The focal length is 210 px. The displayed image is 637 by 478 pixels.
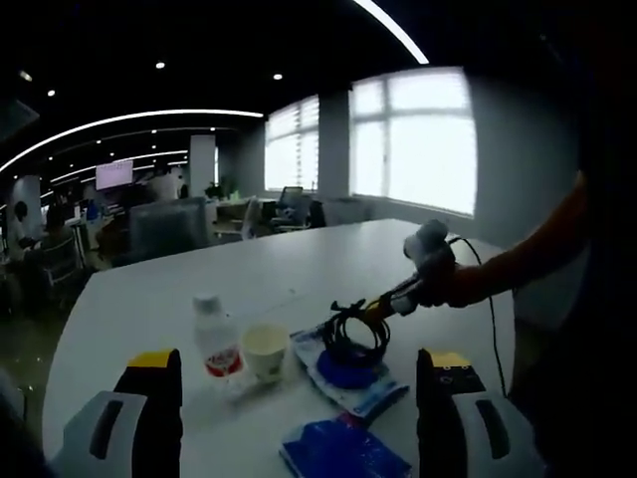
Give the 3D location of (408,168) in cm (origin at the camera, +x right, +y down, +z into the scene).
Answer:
(115.3, -92.9, 211.9)

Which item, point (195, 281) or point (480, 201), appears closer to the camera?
point (195, 281)

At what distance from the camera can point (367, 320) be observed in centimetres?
32.4

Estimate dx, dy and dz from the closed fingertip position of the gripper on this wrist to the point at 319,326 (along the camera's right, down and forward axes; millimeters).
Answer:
(24, 98, 264)

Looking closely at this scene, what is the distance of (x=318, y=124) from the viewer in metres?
3.00

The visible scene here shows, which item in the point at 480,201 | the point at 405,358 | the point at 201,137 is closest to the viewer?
the point at 405,358

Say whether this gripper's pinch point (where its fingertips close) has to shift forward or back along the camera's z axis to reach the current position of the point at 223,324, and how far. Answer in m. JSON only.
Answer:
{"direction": "forward", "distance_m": 0.101}

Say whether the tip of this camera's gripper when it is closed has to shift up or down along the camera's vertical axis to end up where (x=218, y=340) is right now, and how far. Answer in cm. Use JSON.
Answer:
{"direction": "down", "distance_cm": 5.8}

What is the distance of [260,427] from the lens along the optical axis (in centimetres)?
20.4

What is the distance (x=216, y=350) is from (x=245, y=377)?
0.367 ft

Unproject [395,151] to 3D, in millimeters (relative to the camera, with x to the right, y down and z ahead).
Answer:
(1044, -1170, 2192)

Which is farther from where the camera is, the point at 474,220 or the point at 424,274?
the point at 474,220

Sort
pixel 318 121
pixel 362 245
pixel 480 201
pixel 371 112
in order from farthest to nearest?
pixel 318 121
pixel 371 112
pixel 480 201
pixel 362 245

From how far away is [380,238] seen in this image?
0.95 meters

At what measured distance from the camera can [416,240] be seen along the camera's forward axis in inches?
11.06

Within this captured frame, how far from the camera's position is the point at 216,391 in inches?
10.00

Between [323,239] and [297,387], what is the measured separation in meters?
0.72

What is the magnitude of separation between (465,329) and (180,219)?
1221mm

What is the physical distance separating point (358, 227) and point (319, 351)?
0.89 metres

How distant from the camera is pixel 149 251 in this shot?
87.2 centimetres

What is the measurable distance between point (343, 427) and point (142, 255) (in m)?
1.15

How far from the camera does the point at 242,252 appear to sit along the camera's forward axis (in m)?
0.82

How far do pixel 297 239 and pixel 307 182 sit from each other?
109.17 inches

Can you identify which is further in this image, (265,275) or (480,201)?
(480,201)

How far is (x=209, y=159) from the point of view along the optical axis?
458.8 cm

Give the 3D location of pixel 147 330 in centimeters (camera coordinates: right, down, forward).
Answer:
(-37.8, 19.0, 36.0)

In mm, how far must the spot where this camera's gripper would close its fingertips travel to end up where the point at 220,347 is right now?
159
